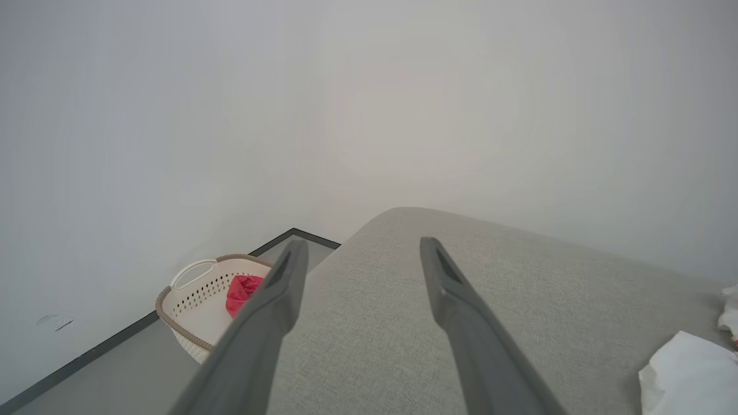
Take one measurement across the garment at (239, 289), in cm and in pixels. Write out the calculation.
Physical span ≈ 9.1 cm
Opposite edges: (226, 308), (251, 275)
Apparent span = √((251 - 226)² + (308 - 275)²) = 41 px
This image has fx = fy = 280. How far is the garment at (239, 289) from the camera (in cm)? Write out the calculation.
Depth = focal length · physical span / apparent span = 280 · 9.1 / 41 = 62.1 cm
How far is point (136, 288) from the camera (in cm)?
64.1
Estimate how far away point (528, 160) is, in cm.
65.9
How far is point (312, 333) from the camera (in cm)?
29.7
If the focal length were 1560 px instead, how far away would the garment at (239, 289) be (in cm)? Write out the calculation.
Depth = focal length · physical span / apparent span = 1560 · 9.1 / 41 = 346.2 cm
